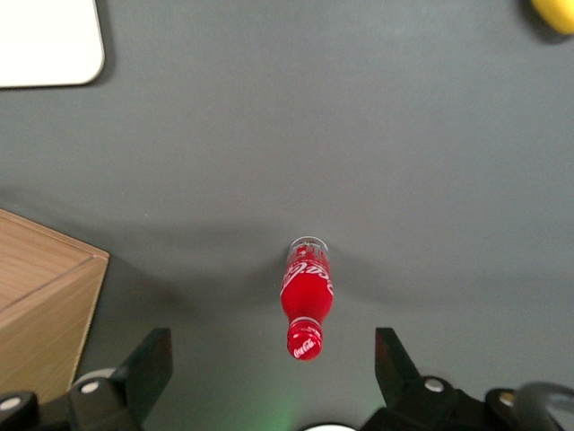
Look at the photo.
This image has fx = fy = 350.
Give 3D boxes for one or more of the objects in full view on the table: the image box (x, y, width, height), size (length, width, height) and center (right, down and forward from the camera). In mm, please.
1. red Coca-Cola bottle: [281, 237, 52, 123]; [47, 35, 192]; [20, 65, 350] mm

